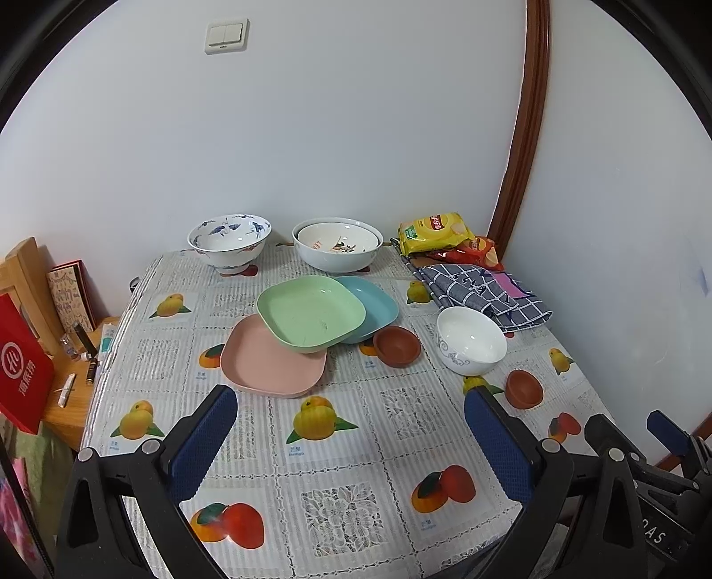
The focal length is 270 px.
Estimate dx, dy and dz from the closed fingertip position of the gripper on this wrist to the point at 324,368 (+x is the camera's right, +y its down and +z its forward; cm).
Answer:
(-3.4, 4.0, 21.5)

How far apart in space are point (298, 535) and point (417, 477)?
0.150 metres

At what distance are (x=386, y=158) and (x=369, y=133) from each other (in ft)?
0.251

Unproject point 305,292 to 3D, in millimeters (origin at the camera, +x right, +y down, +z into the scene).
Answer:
(-74, -29, 438)

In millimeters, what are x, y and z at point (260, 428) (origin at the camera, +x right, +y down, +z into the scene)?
(-109, 143, 297)

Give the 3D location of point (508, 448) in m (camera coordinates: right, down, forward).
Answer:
(0.052, 0.045, 0.071)

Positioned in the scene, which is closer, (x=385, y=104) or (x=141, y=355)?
(x=141, y=355)

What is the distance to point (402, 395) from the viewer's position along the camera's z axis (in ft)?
1.180

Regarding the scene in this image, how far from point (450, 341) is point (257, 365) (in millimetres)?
306

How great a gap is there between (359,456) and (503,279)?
1.681ft

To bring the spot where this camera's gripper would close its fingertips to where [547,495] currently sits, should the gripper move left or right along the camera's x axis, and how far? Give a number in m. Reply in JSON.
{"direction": "right", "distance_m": 0.051}

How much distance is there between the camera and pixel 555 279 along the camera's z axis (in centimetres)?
60.0

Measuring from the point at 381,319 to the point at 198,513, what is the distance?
1.301 ft

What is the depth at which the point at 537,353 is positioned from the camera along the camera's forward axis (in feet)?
1.487

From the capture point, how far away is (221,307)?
17.58 inches

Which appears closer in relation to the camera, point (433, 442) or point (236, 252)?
point (433, 442)

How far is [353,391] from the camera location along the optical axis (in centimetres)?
35.8

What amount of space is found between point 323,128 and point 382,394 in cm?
55.3

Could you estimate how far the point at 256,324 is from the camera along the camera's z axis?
1.329 ft

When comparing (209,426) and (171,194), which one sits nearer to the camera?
(209,426)

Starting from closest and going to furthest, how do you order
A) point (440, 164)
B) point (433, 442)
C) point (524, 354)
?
point (433, 442) < point (524, 354) < point (440, 164)

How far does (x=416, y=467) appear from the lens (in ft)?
0.915

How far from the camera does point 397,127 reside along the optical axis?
0.545m

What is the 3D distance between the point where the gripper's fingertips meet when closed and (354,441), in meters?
0.208

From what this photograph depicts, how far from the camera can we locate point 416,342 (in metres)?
0.403

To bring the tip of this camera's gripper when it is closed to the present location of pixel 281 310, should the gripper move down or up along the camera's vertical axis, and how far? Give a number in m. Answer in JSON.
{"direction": "up", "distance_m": 0.034}

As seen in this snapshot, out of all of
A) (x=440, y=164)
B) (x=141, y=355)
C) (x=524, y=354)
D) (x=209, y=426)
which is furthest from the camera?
(x=440, y=164)
